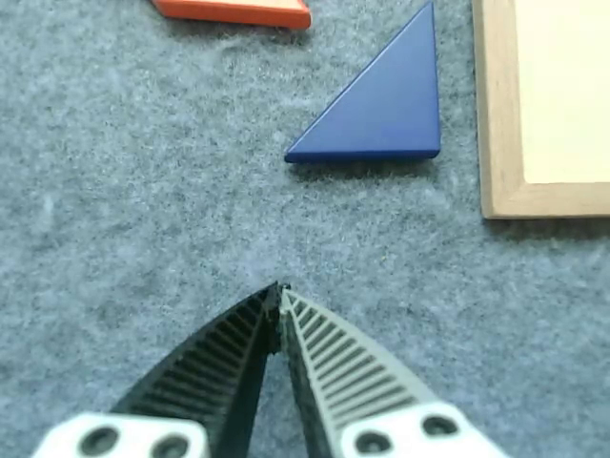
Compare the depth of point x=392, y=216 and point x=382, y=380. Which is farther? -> Point x=392, y=216
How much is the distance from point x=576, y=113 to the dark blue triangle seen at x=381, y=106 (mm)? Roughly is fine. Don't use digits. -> Fifty-eight millimetres
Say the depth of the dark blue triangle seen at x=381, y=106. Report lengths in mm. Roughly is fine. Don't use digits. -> One hundred twenty-nine millimetres
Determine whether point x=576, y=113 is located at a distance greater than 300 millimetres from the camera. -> No
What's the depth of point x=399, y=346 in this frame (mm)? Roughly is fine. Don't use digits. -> One hundred thirty-one millimetres
